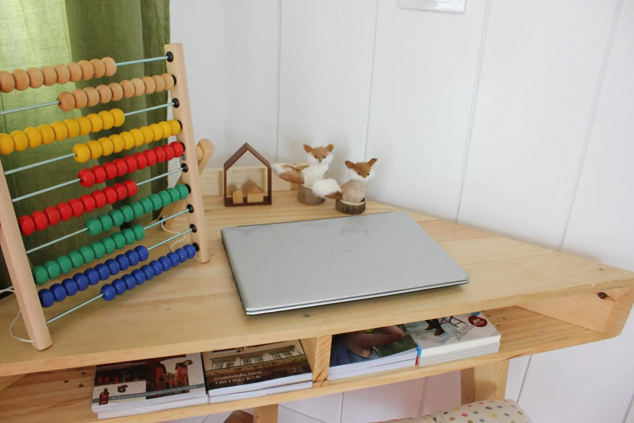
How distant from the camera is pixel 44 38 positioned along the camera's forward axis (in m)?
0.74

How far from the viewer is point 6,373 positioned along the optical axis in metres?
0.63

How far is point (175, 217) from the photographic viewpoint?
94 centimetres

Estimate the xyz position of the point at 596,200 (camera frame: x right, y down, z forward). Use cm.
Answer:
(57, -2, 106)

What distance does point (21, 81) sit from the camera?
59 centimetres

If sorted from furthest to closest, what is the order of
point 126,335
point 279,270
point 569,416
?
point 569,416 → point 279,270 → point 126,335

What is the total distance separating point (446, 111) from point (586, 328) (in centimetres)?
52

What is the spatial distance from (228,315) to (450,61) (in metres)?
0.70

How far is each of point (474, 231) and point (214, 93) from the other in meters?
0.70

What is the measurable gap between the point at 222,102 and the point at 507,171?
2.30ft

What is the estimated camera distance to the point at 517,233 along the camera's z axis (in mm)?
1154

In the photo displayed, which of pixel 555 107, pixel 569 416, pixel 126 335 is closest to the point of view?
pixel 126 335

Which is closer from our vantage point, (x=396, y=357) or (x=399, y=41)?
(x=396, y=357)

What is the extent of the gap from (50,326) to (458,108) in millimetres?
867

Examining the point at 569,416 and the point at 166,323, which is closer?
the point at 166,323

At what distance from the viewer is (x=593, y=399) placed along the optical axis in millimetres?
1209

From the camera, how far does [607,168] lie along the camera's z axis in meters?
1.04

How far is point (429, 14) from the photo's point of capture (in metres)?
1.07

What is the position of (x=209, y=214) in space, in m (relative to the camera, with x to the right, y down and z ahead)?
(-0.22, 0.01, 1.06)

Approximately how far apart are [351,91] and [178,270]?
589mm

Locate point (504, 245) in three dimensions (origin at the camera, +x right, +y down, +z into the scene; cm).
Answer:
(37, 7, 103)

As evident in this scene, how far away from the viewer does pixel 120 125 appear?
0.76 metres

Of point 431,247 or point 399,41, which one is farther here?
point 399,41
